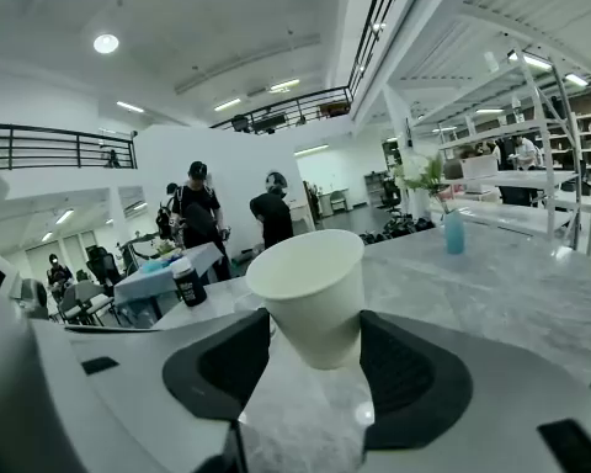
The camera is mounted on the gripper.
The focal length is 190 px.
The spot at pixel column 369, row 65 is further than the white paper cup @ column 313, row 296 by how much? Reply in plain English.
Close to 2.08 m.

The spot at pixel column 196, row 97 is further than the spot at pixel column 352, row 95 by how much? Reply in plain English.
Close to 1.58 m.

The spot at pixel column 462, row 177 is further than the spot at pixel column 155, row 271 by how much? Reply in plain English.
Close to 0.28 m.

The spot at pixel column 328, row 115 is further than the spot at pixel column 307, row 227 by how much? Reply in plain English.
Close to 1.43 m.

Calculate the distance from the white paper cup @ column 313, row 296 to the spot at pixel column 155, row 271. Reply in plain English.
About 1.56 m, straight-line.

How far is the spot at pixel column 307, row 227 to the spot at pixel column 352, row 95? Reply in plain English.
About 4.20 m apart.

